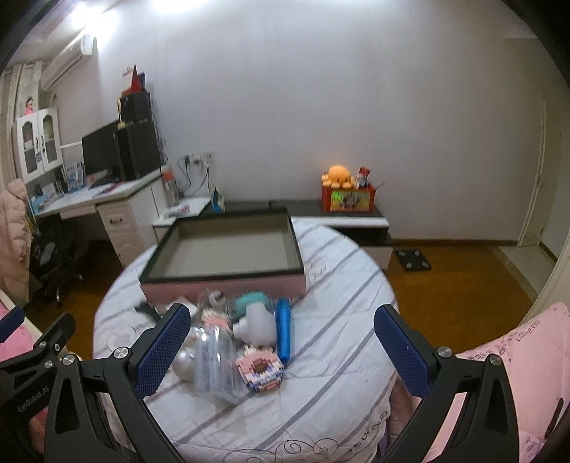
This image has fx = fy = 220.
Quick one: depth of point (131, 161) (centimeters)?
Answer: approximately 106.0 centimeters
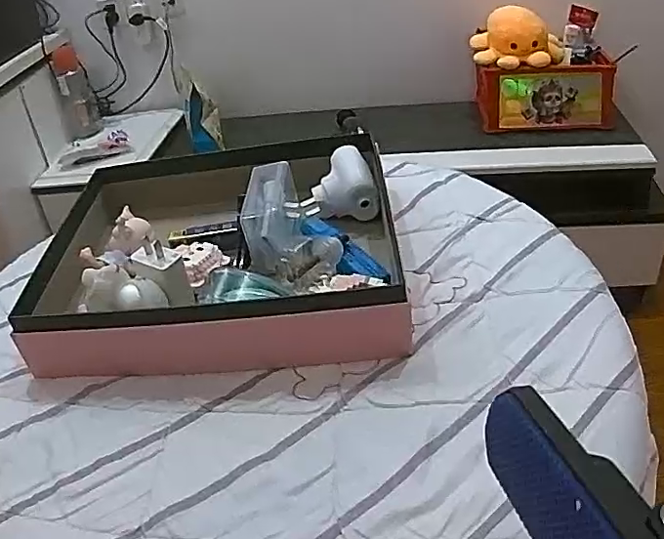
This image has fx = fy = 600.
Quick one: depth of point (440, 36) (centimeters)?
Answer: approximately 142.3 centimeters
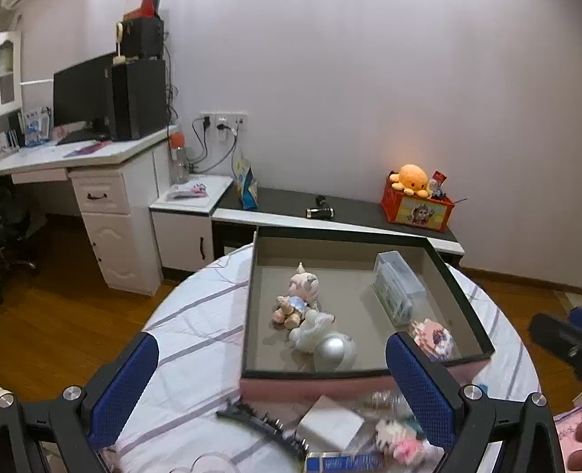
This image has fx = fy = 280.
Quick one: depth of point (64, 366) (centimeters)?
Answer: approximately 78.2 centimeters
